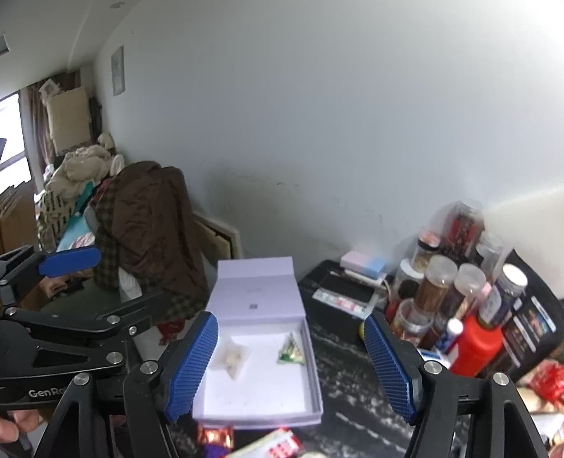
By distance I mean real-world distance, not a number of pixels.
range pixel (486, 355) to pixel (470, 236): 24.6 centimetres.
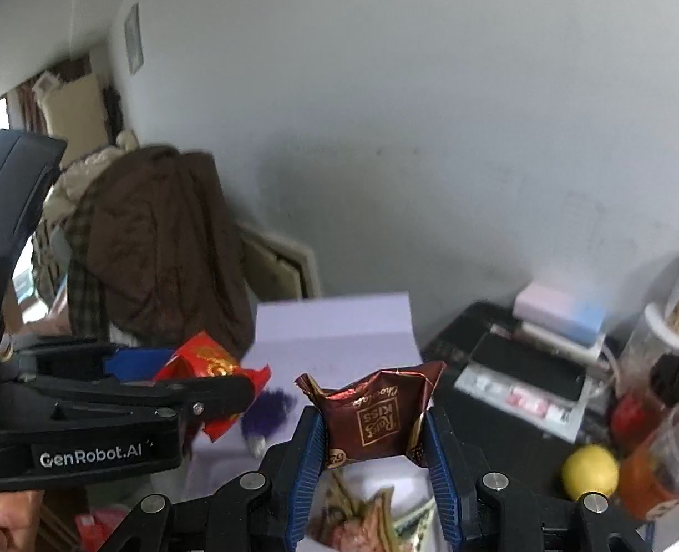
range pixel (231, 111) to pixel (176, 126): 53.6 centimetres.
